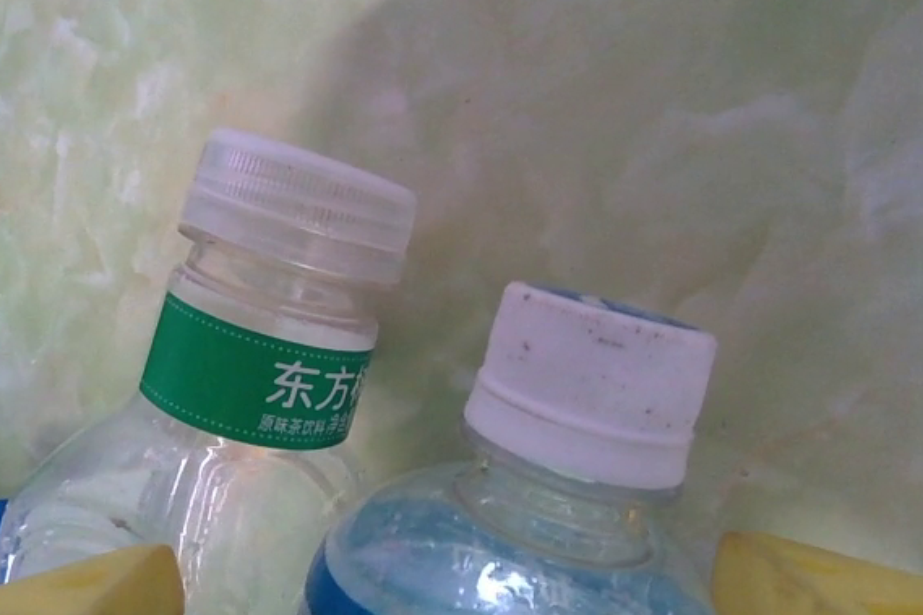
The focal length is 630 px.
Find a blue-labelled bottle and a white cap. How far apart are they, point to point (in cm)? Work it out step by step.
Blue-labelled bottle: at (511, 581), depth ≈ 7.1 cm
White cap: at (589, 387), depth ≈ 7.4 cm
Offset across the image ≈ 2.4 cm
Depth offset = 7.4 - 7.1 = 0.3 cm
Distance = √(offset across the image² + depth offset²) = √(2.4² + 0.3²) = 2.4 cm
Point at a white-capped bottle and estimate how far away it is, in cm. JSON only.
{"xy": [226, 464], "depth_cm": 10.8}
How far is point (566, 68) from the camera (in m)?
0.12
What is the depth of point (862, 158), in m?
0.10
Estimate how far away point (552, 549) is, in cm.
7.4
